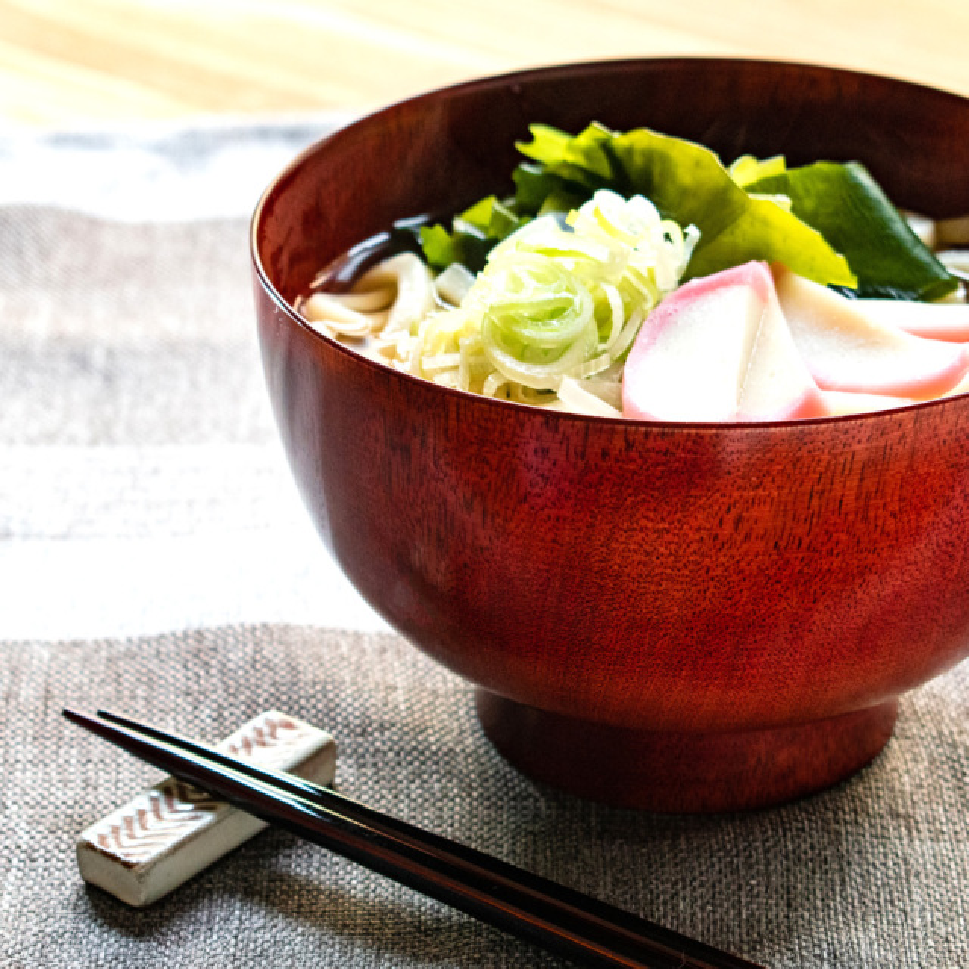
**Distance of the white ceramic chopstick rest from the lens?
[1] 0.351 m [2] 0.250 m**
[1]

**What's the camera's distance to the bowl foot base?
[1] 0.625 m [2] 0.364 m**
[2]

**What's the distance from my viewpoint to point [336, 294]?
[1] 0.396 m [2] 0.224 m**
[1]

**How far apart are the bowl foot base near [683, 756] and the white ceramic chopstick rest near [196, 816] in real space, point to point?
[1] 0.039 m [2] 0.081 m [3] 0.166 m [4] 0.341 m**
[2]

**From the camera, how far is point [862, 229]?
[1] 0.385 m [2] 0.826 m**
[1]

